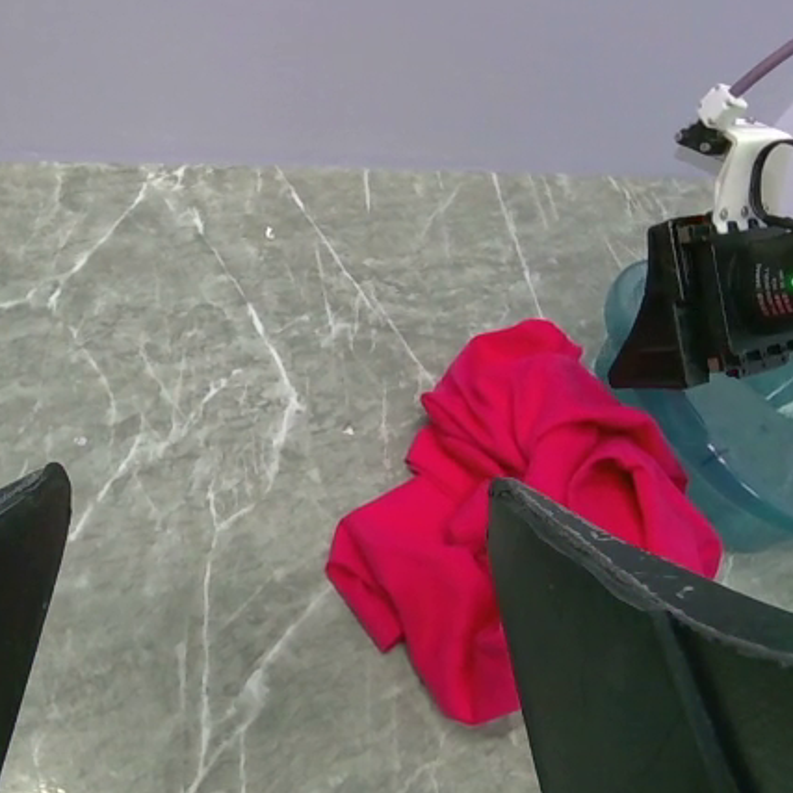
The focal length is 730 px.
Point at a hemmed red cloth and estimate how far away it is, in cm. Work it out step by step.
Position in the image: (519, 409)
Edges: (358, 617), (651, 418)
Apparent size = sqrt((651 - 358)**2 + (617 - 418)**2) = 354 px
True size ~ 22.0 cm
Distance from the camera = focal length * true size / apparent size = 730 * 22.0 / 354 = 45.4 cm
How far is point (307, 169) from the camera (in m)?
0.672
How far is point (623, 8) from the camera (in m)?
0.642
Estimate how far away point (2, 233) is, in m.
0.530
